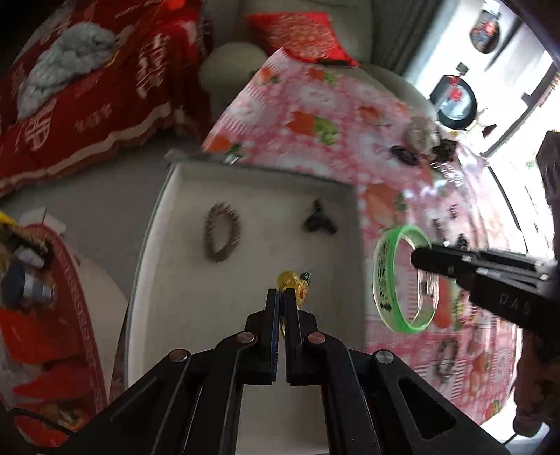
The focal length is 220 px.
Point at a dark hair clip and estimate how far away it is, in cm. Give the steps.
Position in the image: (319, 221)
Opposite edges: (304, 229), (327, 215)
Apparent span = √((327 − 304)² + (229 − 215)²) = 27 px
Real span ≈ 3.0 cm
Depth = focal length × real span ÷ apparent span = 220 × 3.0 ÷ 27 = 24.4 cm
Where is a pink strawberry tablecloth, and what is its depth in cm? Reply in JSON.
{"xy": [315, 116], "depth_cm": 33.6}
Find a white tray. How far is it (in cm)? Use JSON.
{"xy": [165, 266], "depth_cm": 19.5}
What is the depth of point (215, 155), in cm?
26.1
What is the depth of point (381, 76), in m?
0.73
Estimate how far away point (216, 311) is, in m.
0.19
